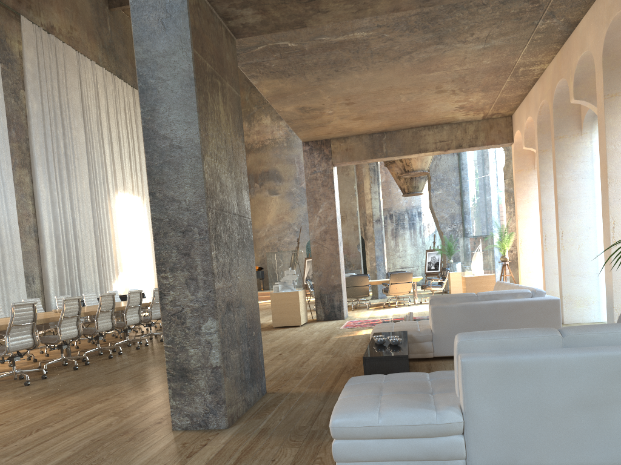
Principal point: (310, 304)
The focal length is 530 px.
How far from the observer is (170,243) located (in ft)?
12.8

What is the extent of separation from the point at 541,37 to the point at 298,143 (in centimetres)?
1919

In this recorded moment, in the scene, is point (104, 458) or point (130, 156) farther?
point (130, 156)

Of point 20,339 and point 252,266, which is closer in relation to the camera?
point 252,266

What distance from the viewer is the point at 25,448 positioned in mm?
3853

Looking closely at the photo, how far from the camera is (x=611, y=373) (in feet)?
8.38

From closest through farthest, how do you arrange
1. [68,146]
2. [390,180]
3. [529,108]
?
1. [529,108]
2. [68,146]
3. [390,180]

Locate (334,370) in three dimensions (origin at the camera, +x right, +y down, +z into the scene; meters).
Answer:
(0.26, 0.73, 5.84)

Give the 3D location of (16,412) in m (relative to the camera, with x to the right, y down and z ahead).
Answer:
(-2.81, 1.03, 5.09)

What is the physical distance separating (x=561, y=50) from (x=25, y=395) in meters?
8.05

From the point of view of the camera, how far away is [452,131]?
35.4 ft

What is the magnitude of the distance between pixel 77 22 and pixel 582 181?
55.0 feet

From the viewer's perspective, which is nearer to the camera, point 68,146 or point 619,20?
point 619,20

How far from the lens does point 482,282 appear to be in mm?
10929

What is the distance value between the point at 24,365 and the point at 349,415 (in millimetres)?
7280

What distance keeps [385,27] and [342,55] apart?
0.84 meters

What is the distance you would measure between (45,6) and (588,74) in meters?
15.7

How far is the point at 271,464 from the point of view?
313 cm

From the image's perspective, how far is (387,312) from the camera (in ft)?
40.8

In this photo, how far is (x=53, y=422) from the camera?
179 inches

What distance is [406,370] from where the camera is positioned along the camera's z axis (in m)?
4.35

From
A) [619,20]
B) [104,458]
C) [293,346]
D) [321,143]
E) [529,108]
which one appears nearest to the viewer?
[104,458]

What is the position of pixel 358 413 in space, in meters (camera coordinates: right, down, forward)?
(0.25, 0.57, 2.80)
